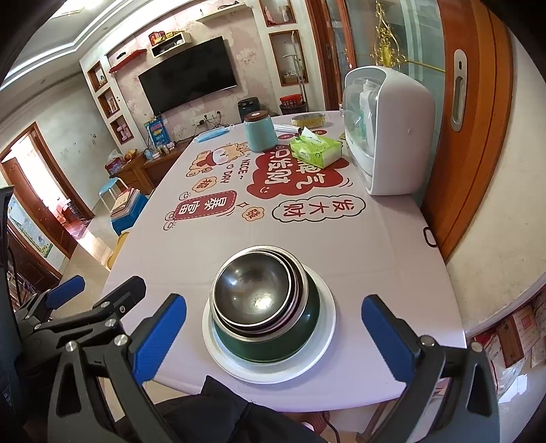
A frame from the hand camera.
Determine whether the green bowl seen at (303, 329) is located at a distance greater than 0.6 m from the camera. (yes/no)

No

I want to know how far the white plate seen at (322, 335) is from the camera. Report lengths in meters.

0.281 m

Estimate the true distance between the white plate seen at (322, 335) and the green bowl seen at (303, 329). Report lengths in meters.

0.046 m

